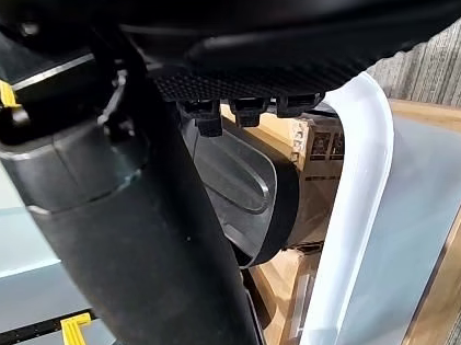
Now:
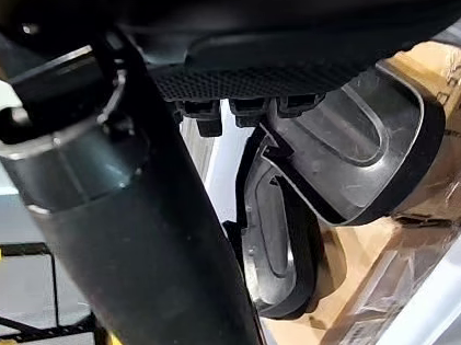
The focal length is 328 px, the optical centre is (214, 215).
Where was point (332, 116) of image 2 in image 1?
[228, 176]
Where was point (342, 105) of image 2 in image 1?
[233, 167]
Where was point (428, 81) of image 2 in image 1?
[281, 145]
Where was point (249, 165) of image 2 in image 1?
hidden
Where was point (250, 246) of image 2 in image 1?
hidden
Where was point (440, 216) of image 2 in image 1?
hidden
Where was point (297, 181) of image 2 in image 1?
hidden
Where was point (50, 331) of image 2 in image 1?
out of view
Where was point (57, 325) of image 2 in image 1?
out of view
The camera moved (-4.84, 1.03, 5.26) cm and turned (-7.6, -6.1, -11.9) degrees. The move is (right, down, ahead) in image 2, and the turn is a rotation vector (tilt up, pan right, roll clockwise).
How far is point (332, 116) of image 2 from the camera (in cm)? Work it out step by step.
Match in image 1: (228, 176)
Lens distortion: small
With the camera's turn undone = (228, 176) rotated by (7.6, 6.1, 11.9) degrees = (277, 138)
Parallax in x = 277 - 332 = -55 px
Pixels from centre = 277 - 214 = 63 px
Depth = (focal length · move right - pixels from centre · move ahead) / parallax = (328 · (-4.84) - 63 · 5.26) / (-55) = (-1587.52 - 331.38) / (-55) = -1918.9 / (-55) = 34.9 cm
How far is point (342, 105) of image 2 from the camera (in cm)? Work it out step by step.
Match in image 1: (233, 167)
Lens distortion: small
With the camera's turn undone = (233, 167) rotated by (7.6, 6.1, 11.9) degrees = (284, 130)
Parallax in x = 284 - 342 = -58 px
Pixels from centre = 284 - 214 = 70 px
Depth = (focal length · move right - pixels from centre · move ahead) / parallax = (328 · (-4.84) - 70 · 5.26) / (-58) = (-1587.52 - 368.2) / (-58) = -1955.72 / (-58) = 33.7 cm
